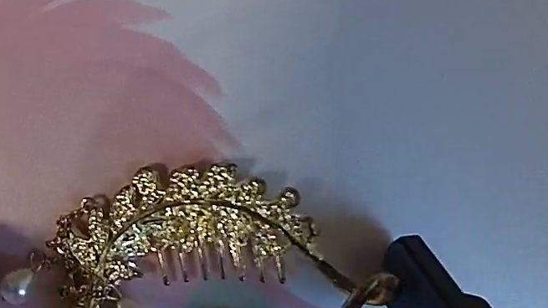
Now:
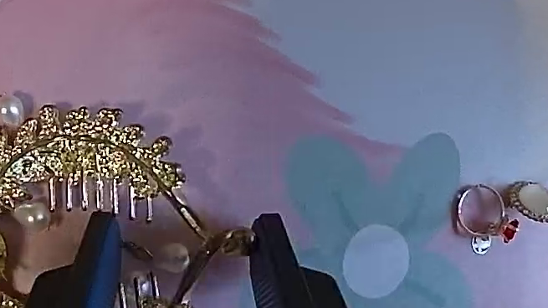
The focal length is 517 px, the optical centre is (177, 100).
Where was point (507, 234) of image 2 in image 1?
out of view
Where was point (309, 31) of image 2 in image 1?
[281, 149]
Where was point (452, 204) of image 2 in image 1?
out of view
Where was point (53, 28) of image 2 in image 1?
out of view
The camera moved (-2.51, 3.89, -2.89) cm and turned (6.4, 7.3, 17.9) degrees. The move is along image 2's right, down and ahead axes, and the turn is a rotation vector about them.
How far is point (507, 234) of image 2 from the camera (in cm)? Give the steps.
In image 1: out of view, so can't triangulate
Depth by eye ≈ 12.9 cm
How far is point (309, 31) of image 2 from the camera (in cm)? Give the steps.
In image 1: (281, 149)
Lens distortion: small
With the camera's turn undone = (281, 149) rotated by (-6.4, -7.3, -17.9) degrees = (235, 181)
Parallax in y = 181 - 31 = 150 px
Pixels from centre = 181 - 100 = 81 px
Depth = (focal length * move down - pixels from centre * move ahead) / parallax = (517 * 3.89 - 81 * (-2.89)) / 150 = (2011.13 - (-234.09)) / 150 = 2245.22 / 150 = 15.0 cm
